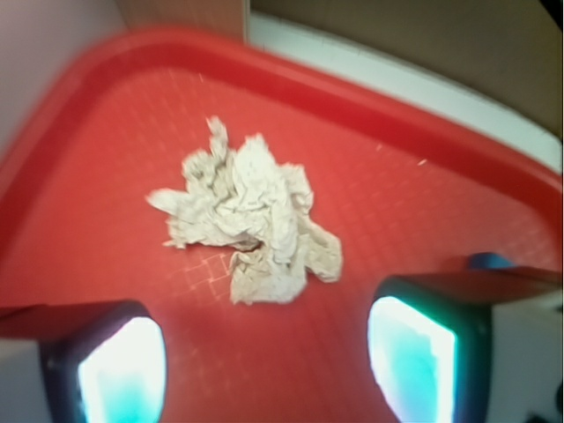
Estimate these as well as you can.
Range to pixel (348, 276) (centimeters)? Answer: 13.0 centimeters
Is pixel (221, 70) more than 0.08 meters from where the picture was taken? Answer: Yes
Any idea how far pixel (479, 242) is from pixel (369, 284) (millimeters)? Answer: 62 millimeters
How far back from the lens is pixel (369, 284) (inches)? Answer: 5.1 inches
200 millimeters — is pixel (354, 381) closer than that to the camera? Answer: Yes
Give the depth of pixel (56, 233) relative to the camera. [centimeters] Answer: 13.0 centimeters
